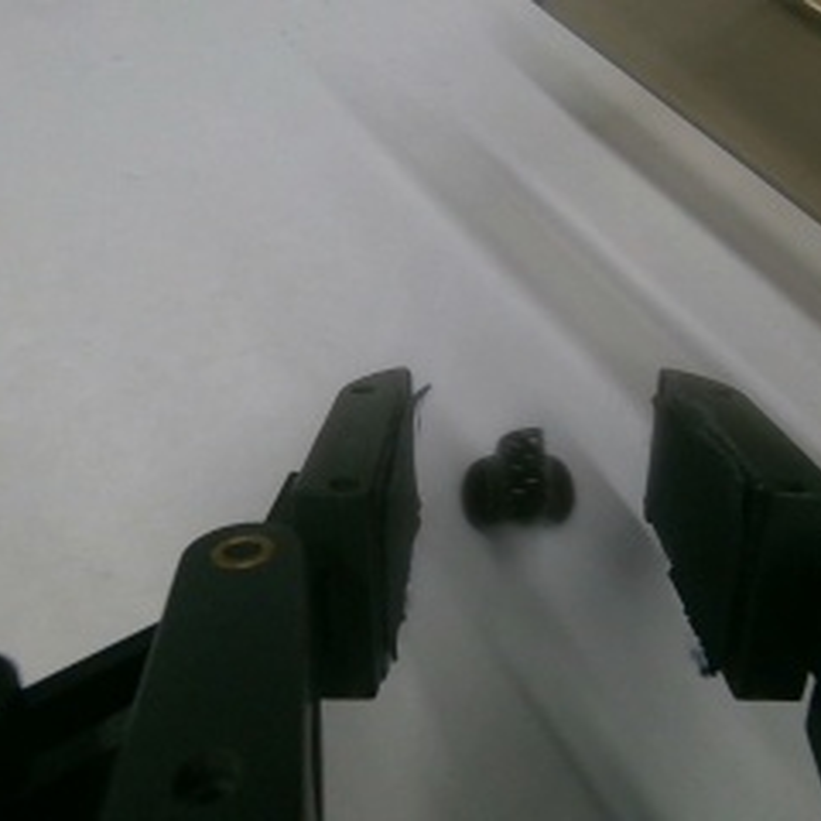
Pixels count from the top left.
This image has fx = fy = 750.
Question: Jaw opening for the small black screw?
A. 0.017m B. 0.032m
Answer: A

